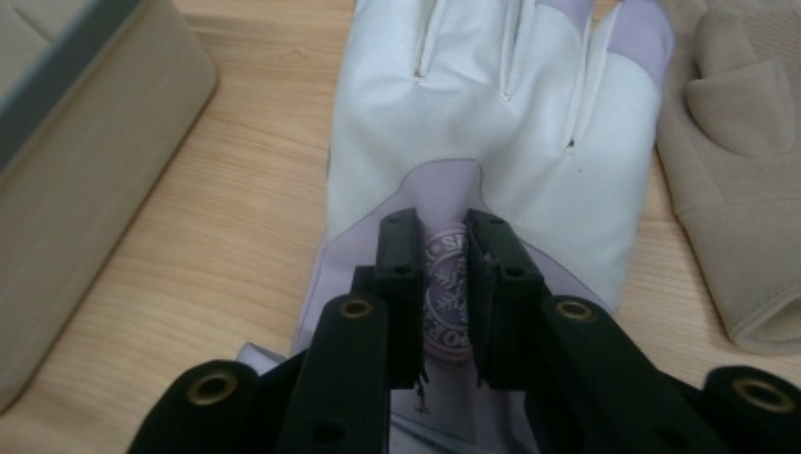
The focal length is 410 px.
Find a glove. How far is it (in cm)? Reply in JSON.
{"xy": [495, 110], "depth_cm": 12.2}
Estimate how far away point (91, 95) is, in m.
0.199
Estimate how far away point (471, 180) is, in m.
0.116
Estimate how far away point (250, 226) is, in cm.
22.8
